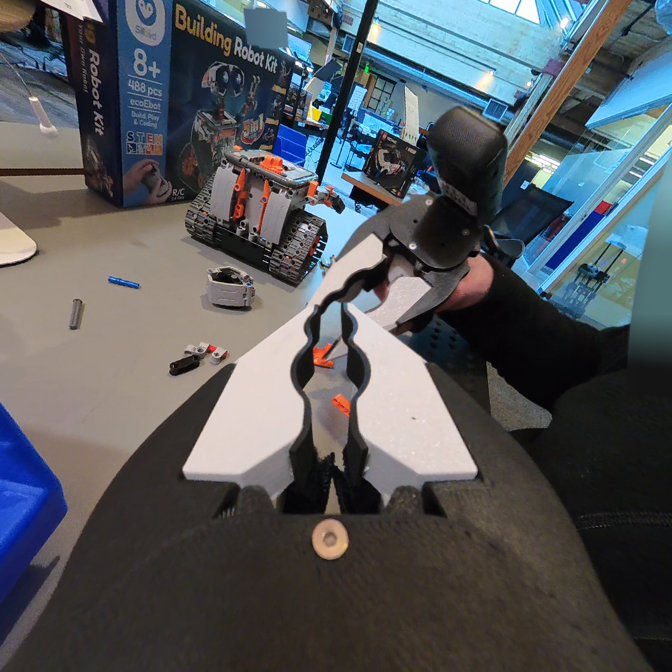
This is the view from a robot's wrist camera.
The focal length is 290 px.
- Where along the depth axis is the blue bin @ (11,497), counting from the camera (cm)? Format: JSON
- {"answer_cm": 10.3}
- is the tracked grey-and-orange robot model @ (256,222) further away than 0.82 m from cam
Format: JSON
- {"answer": false}
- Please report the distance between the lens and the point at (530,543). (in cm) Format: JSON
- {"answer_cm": 5.2}
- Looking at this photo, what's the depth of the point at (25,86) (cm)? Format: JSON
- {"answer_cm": 283.9}
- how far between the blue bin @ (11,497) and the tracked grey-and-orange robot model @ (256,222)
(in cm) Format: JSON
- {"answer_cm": 31.7}
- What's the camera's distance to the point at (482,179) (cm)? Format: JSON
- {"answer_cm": 17.1}
